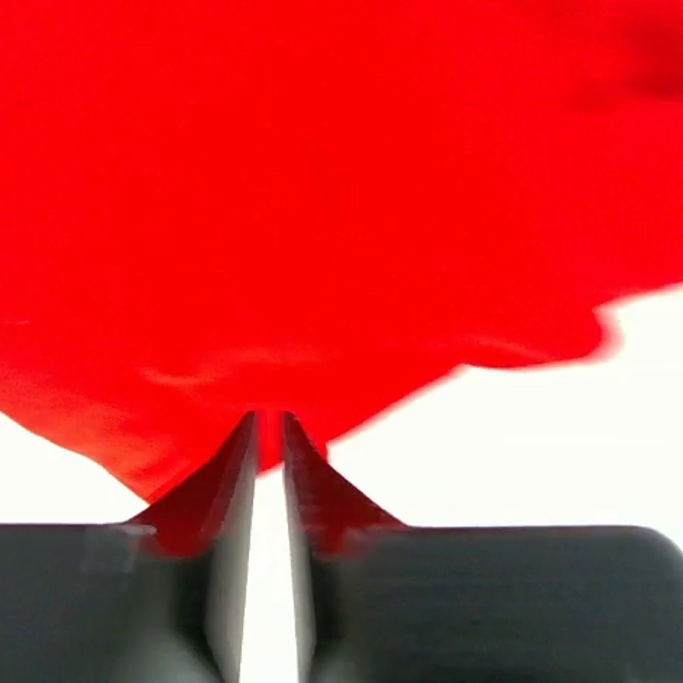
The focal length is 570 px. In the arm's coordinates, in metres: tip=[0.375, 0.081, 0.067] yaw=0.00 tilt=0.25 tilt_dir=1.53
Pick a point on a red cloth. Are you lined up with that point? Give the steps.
Red cloth: pixel (149, 220)
Going straight down, the gripper lands at: (268, 313)
Gap right in the picture ≈ -0.036 m
Gap up in the picture ≈ 0.032 m
Picture right, in the arm's axes = (cos(yaw), sin(yaw)) = (cos(0.00), sin(0.00)) = (1.000, 0.000)
Picture up, in the arm's axes = (-sin(yaw), cos(yaw)) = (0.000, 1.000)
Move = gap right · picture right + gap up · picture up = -0.036 · (1.000, 0.000) + 0.032 · (0.000, 1.000) = (-0.036, 0.032) m
Goal = tip + move = (0.375, 0.081) + (-0.036, 0.032) = (0.339, 0.113) m
Length of the move = √((-0.036)² + 0.032²) = 0.048 m
Lined up (within 0.02 m)? 0.048 ≥ 0.02, so no
